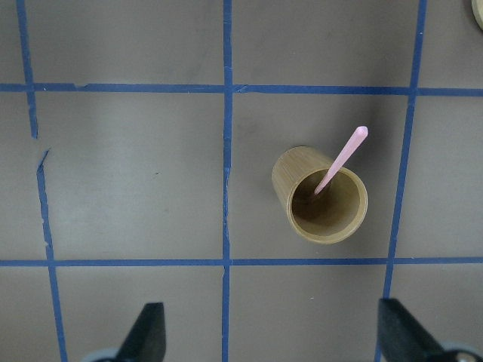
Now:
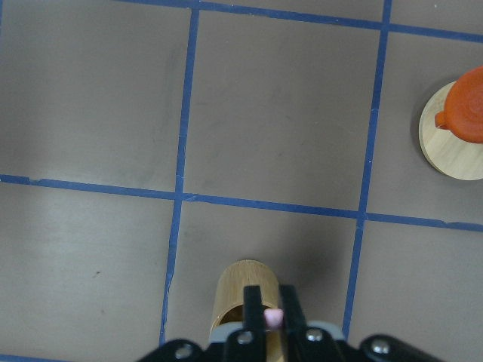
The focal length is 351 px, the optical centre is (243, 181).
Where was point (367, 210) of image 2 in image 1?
[419, 85]
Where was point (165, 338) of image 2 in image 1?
[228, 229]
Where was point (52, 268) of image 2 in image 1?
[112, 173]
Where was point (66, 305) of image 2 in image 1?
[130, 208]
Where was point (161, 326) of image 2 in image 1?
[223, 218]
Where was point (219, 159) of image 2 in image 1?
[267, 45]
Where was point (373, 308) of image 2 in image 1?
[424, 182]
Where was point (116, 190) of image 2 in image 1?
[165, 88]
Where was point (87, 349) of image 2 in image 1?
[156, 246]
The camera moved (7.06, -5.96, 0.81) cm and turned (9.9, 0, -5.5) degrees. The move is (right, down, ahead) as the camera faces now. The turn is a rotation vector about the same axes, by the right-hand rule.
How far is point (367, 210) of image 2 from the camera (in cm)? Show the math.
Same point in image 1: (419, 85)
Lens distortion: small
With the camera's turn undone = (419, 85) rotated by (-9.9, 0, 5.5) degrees = (420, 164)
Disparity in x = 420 − 367 = 53 px
Pixels from centre = 420 − 243 = 177 px
Depth = (focal length × move right − pixels from centre × move ahead) / disparity = (351 × 7.06 − 177 × 0.81) / 53 = (2478.06 − 143.37) / 53 = 2334.69 / 53 = 44.1 cm
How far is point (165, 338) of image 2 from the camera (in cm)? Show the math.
Same point in image 1: (228, 229)
Lens distortion: small
With the camera's turn undone = (228, 229) rotated by (-9.9, 0, 5.5) degrees = (220, 291)
Disparity in x = 220 − 165 = 55 px
Pixels from centre = 220 − 243 = -23 px
Depth = (focal length × move right − pixels from centre × move ahead) / disparity = (351 × 7.06 − (-23) × 0.81) / 55 = (2478.06 − (-18.63)) / 55 = 2496.69 / 55 = 45.4 cm
